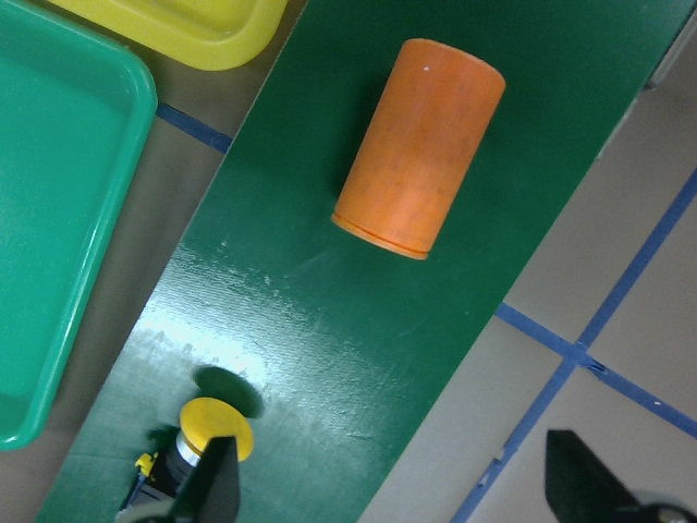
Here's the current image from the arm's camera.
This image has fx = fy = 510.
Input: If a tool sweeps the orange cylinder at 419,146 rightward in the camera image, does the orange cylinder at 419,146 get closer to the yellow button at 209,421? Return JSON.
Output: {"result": "no"}
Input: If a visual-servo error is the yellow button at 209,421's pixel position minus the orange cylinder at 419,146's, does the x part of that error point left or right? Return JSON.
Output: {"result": "left"}
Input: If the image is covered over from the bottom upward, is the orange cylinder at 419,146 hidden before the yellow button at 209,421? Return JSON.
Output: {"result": "no"}
